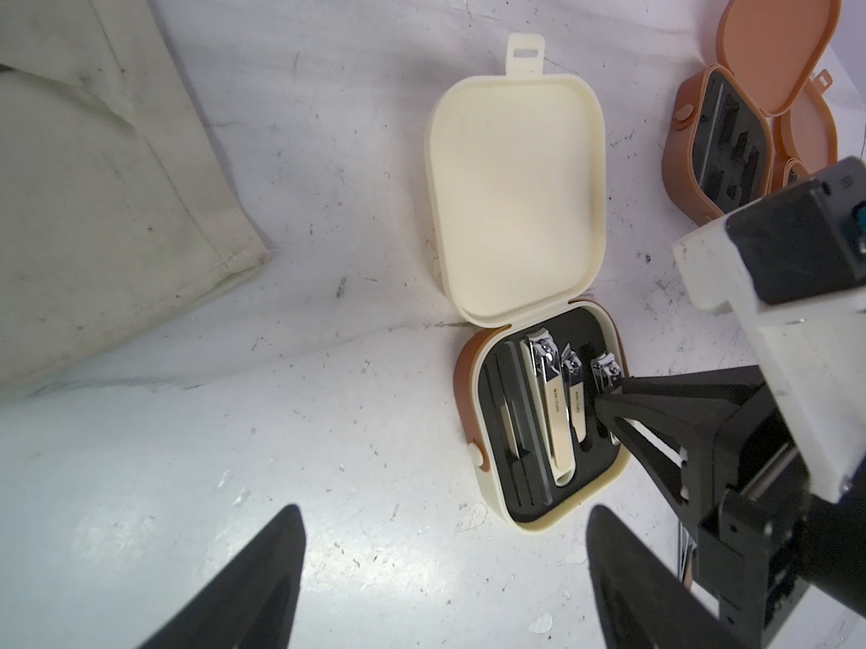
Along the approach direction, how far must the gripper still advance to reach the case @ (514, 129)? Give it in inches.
5.4

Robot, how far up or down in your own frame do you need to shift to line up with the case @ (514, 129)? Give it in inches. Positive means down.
-3.3

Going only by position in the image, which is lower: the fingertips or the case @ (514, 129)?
the fingertips

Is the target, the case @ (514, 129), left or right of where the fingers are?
right

